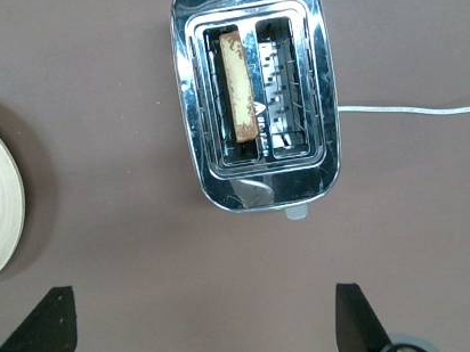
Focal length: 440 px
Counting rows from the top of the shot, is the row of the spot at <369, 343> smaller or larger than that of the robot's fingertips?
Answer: The row number is larger for the spot at <369, 343>.
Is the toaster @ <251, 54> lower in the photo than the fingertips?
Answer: No.
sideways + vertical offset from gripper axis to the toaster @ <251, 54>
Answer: It's 2.9 cm to the right and 10.5 cm up in the gripper's frame.
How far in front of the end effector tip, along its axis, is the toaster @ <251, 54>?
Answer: Roughly 28.8 cm.
